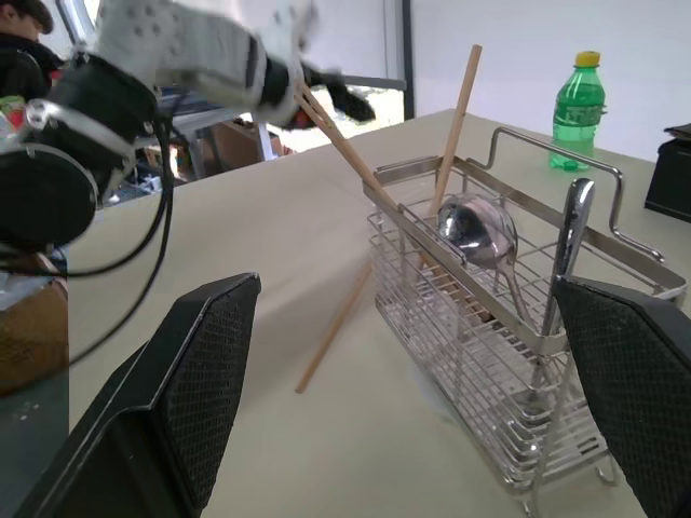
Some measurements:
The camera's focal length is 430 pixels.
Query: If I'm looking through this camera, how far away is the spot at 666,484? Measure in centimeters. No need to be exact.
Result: About 7 centimeters.
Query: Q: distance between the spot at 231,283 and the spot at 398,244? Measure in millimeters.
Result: approx 238 millimeters
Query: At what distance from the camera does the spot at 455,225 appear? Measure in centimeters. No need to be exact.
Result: 26 centimeters.
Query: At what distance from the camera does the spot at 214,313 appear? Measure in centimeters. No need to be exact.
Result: The depth is 7 centimeters.
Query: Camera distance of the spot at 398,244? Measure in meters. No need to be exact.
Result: Close to 0.32 meters.
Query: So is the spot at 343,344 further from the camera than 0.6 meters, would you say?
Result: No
